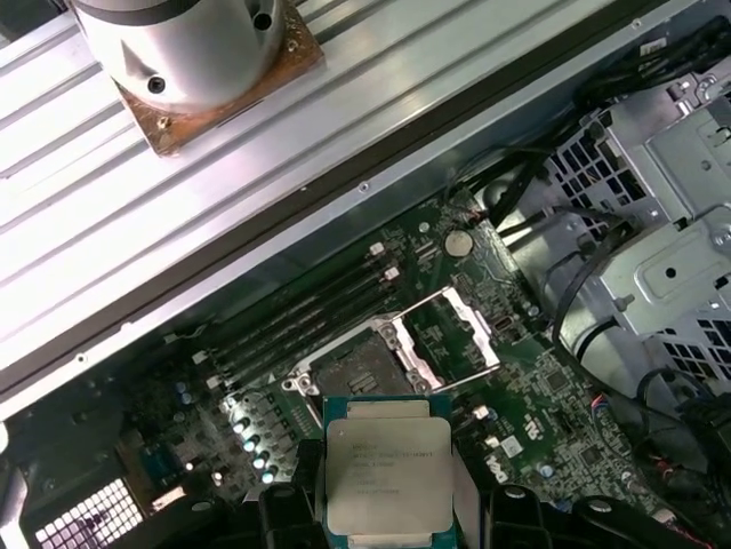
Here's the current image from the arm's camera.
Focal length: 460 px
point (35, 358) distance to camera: 7 inches
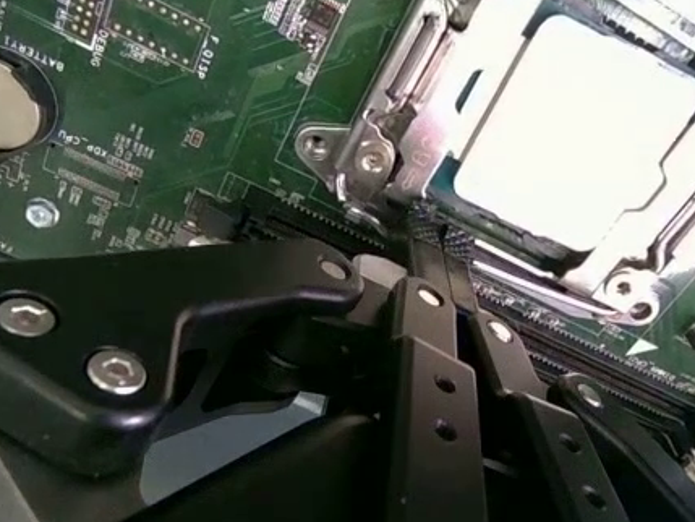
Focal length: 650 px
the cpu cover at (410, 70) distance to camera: 5 inches
